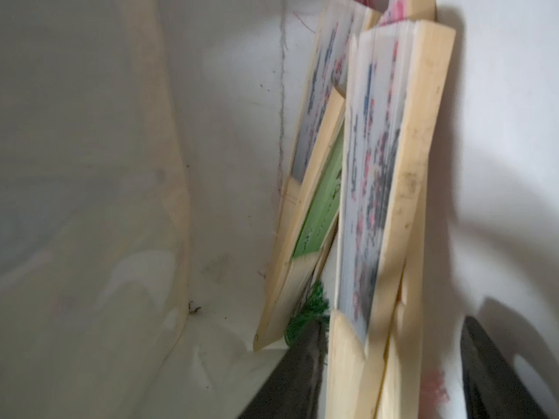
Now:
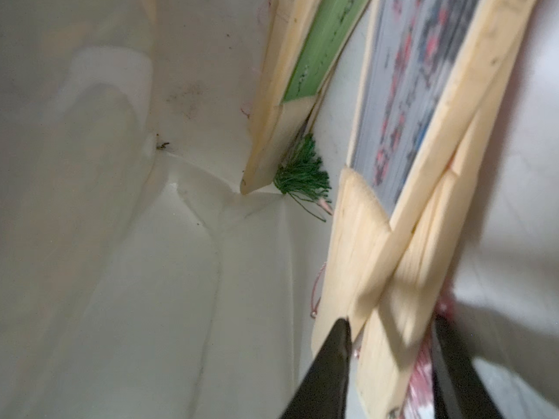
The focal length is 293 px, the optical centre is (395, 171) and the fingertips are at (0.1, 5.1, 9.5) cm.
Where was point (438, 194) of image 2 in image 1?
[396, 321]
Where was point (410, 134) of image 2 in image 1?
[369, 279]
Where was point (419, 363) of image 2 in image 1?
out of view
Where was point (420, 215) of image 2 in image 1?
[387, 342]
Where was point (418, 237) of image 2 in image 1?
[390, 363]
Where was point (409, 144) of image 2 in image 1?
[369, 286]
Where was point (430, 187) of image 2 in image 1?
[389, 317]
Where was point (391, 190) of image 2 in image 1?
[363, 324]
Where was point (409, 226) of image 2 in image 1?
[379, 353]
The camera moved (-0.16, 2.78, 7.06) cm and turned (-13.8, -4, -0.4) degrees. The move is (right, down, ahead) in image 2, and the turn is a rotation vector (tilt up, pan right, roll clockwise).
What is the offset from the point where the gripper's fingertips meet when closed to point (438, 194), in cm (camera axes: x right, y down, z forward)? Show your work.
In image 1: (396, 321)
Lens distortion: small, but non-square pixels can throw off triangulation
Estimated depth ≈ 7.5 cm
Right of the camera = (x − centre x) × depth / focal length = (438 − 395) × 7.5 / 293 = 1.1 cm
Down from the camera = (y − centre y) × depth / focal length = (194 − 171) × 7.5 / 293 = 0.6 cm
Offset = (right, down, depth) − fingertips = (1.1, 0.6, 7.5) − (0.1, 5.1, 9.5) = (1.0, -4.5, -2.0) cm
Between the fingers? no
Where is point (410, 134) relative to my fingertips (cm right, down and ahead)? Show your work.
In image 1: (369, 279)
Lens distortion: small, but non-square pixels can throw off triangulation
Estimated depth ≈ 7.7 cm
Right of the camera = (x − centre x) × depth / focal length = (410 − 395) × 7.7 / 293 = 0.4 cm
Down from the camera = (y − centre y) × depth / focal length = (134 − 171) × 7.7 / 293 = -1.0 cm
Offset = (right, down, depth) − fingertips = (0.4, -1.0, 7.7) − (0.1, 5.1, 9.5) = (0.3, -6.1, -1.8) cm
Between the fingers? no
